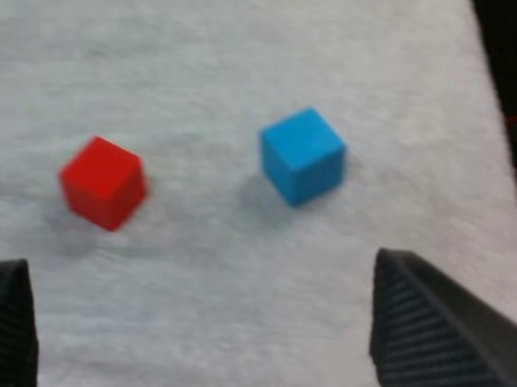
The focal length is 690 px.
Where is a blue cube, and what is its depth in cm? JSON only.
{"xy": [303, 153], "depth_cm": 42.3}
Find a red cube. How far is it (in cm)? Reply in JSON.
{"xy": [103, 181], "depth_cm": 42.6}
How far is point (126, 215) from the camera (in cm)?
45.0
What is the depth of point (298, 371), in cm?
37.9
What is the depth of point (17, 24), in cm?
59.1
